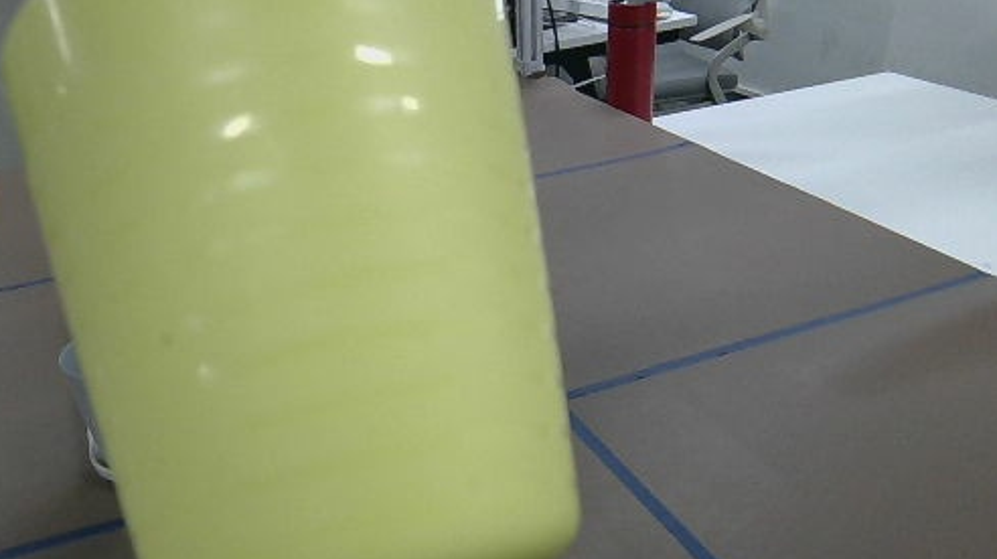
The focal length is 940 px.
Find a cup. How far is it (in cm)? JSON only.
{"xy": [294, 237], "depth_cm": 13.0}
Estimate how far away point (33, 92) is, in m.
0.147
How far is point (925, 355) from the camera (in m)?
0.668
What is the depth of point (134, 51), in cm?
13.5
